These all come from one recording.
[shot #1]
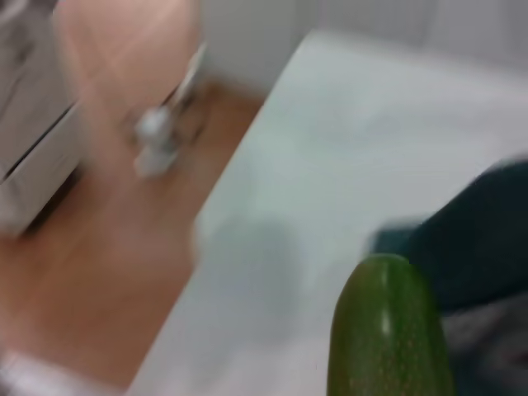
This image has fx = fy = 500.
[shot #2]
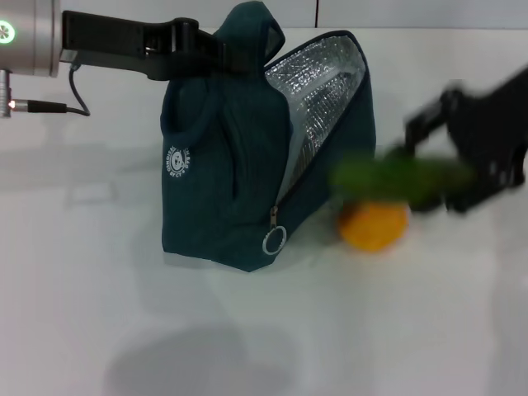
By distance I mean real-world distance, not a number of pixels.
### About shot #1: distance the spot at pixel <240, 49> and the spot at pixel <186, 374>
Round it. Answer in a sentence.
The spot at pixel <240, 49> and the spot at pixel <186, 374> sit about 55 in from each other.

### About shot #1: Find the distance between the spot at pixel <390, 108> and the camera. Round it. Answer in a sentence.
The scene depth at the spot at pixel <390, 108> is 25 in.

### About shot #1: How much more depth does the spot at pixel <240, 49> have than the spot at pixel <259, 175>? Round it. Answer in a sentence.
The extra depth of the spot at pixel <240, 49> over the spot at pixel <259, 175> is 43 in.

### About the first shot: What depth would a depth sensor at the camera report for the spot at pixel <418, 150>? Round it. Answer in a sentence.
From the lens, the spot at pixel <418, 150> is about 23 in away.

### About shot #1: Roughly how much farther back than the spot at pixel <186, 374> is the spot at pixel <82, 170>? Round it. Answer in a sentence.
The front-to-back separation from the spot at pixel <186, 374> back to the spot at pixel <82, 170> is 49 in.

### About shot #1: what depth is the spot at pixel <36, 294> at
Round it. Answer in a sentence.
Along the camera's viewing axis, the spot at pixel <36, 294> is 52 in out.

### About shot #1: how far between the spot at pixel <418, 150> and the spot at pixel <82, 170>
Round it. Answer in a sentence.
The direct distance between the spot at pixel <418, 150> and the spot at pixel <82, 170> works out to 51 in.

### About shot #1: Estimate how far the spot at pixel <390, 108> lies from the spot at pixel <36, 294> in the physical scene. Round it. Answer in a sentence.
distance from the spot at pixel <36, 294> to the spot at pixel <390, 108> is roughly 43 in

